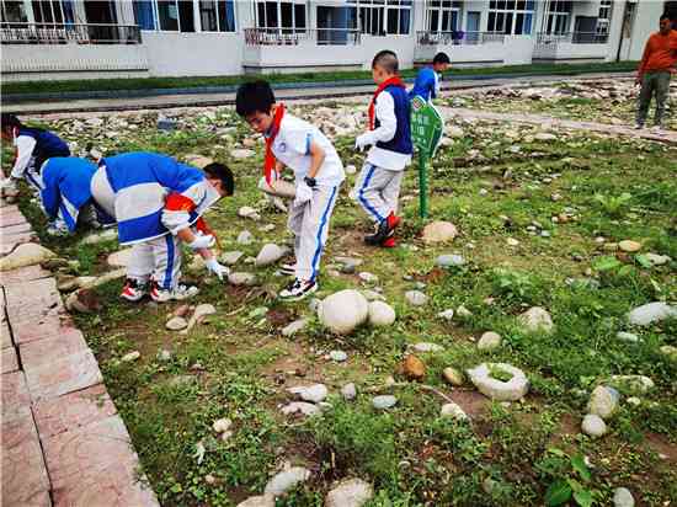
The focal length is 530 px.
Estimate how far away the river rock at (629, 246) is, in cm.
409.4
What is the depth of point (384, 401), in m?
2.38
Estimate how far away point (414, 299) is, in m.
3.39
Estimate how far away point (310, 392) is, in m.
2.47
